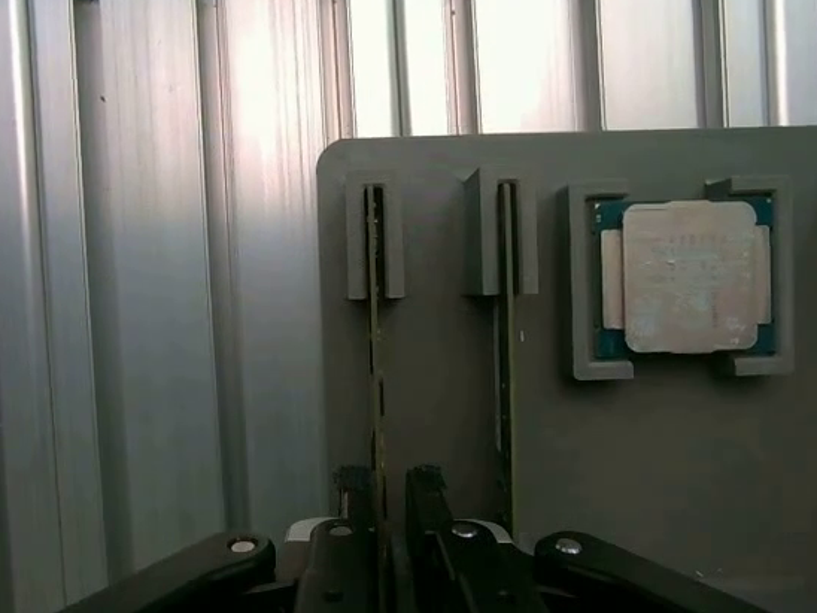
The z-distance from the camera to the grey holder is 18 centimeters.
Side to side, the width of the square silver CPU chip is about 4 centimeters.
